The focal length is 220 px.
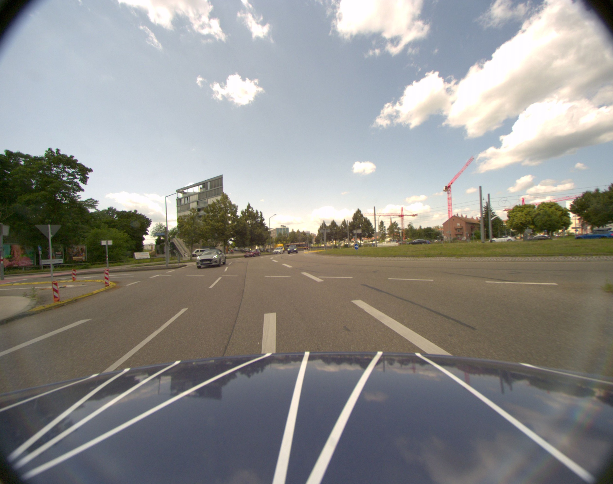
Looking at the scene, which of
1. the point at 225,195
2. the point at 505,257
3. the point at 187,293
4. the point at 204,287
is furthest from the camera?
the point at 225,195

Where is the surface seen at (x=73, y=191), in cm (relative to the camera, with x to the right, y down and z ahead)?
(-3014, -680, 2774)

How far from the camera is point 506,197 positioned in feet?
104

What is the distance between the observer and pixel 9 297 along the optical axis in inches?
393

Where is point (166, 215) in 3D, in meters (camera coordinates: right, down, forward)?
(-20.13, -4.10, 30.70)

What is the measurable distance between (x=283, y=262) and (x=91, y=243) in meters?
39.2

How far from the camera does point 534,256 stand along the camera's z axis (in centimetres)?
1179

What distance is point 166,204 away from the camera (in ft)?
101

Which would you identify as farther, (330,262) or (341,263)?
(330,262)

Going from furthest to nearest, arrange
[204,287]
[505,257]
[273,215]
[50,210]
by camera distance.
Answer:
1. [273,215]
2. [50,210]
3. [505,257]
4. [204,287]

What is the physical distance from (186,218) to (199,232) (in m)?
4.15

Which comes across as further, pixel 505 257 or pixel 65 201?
pixel 65 201

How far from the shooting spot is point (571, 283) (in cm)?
644

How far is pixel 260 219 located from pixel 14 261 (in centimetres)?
3705

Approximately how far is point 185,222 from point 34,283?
21.7 meters

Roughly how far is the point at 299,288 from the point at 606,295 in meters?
7.88

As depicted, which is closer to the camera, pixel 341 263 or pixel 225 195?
pixel 341 263

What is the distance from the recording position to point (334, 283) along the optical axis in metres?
8.49

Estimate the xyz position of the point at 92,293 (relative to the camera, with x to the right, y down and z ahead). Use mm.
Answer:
(-9496, 2184, 9505)

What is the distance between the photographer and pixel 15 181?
2555cm

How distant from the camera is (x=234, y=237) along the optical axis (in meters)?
45.4

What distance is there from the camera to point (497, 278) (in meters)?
7.54

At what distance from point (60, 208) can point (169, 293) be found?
34.3 m
